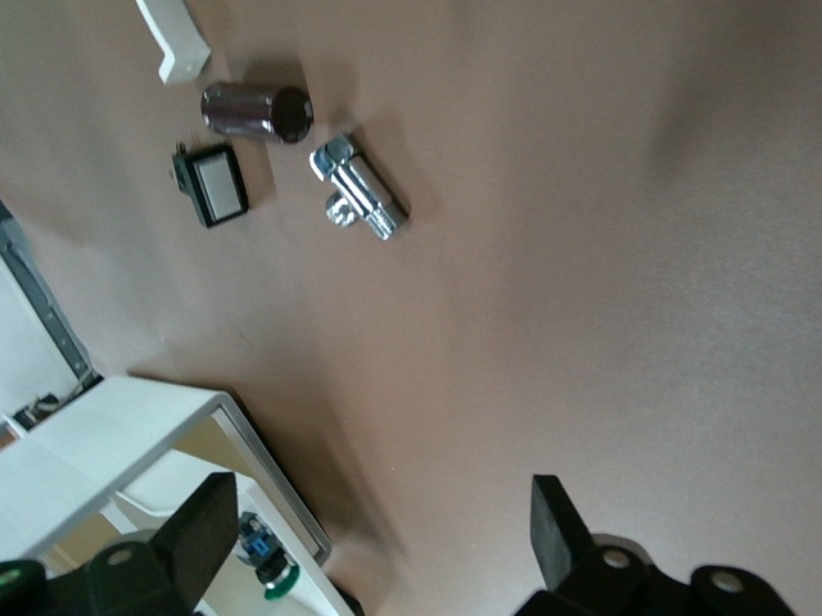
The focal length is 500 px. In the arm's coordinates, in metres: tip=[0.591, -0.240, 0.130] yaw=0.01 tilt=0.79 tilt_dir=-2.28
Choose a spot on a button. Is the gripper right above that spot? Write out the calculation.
Button: at (270, 571)
Going straight down, the gripper lands at: (540, 297)
Gap right in the image ≈ -0.176 m
Gap up in the image ≈ -0.317 m
Image right, in the arm's axes = (cos(yaw), sin(yaw)) = (cos(0.01), sin(0.01)) = (1.000, 0.010)
Image up, in the arm's axes = (-sin(yaw), cos(yaw)) = (-0.010, 1.000)
Move = gap right * image right + gap up * image up = -0.176 * (1.000, 0.010) + (-0.317) * (-0.010, 1.000) = (-0.173, -0.319) m
Goal = tip + move = (0.591, -0.240) + (-0.173, -0.319) = (0.418, -0.559) m
Length of the move = sqrt((-0.173)^2 + (-0.319)^2) = 0.363 m
Lined up (within 0.02 m)? 0.363 >= 0.02, so no
